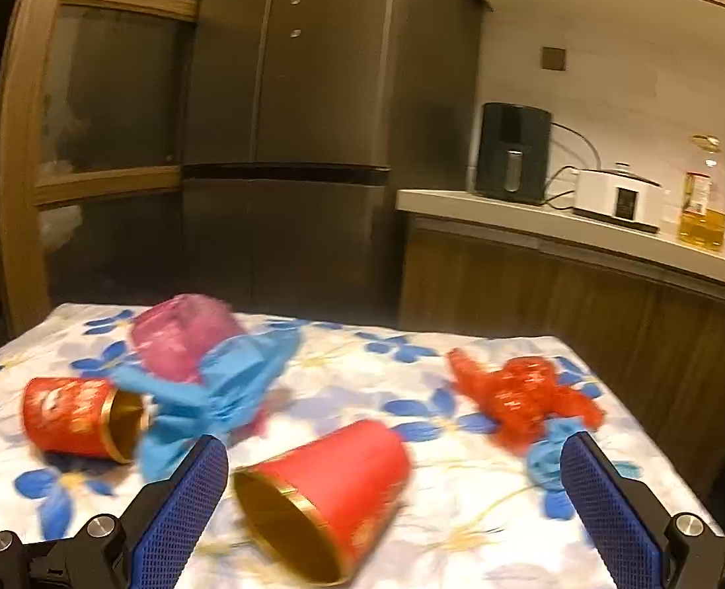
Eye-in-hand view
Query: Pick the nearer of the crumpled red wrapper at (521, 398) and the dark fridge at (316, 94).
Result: the crumpled red wrapper
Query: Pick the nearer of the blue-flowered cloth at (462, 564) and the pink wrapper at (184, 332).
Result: the blue-flowered cloth
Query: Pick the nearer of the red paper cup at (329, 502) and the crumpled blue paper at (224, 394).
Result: the red paper cup
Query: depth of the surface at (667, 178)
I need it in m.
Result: roughly 1.038 m
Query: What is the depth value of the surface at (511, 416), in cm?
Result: roughly 28.1 cm
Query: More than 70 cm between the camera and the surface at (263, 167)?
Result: yes
